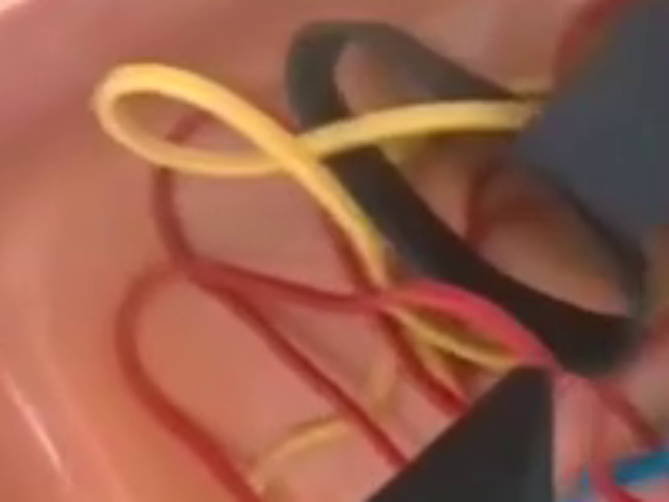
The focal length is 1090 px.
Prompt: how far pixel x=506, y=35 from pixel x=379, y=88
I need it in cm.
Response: roughly 2.0 centimeters

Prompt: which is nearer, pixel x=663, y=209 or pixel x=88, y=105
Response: pixel x=663, y=209

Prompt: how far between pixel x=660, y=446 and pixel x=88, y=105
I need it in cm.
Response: roughly 9.7 centimeters

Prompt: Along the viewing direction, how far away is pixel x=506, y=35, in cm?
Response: roughly 15.3 centimeters

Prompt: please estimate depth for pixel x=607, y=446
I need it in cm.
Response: roughly 15.9 centimeters

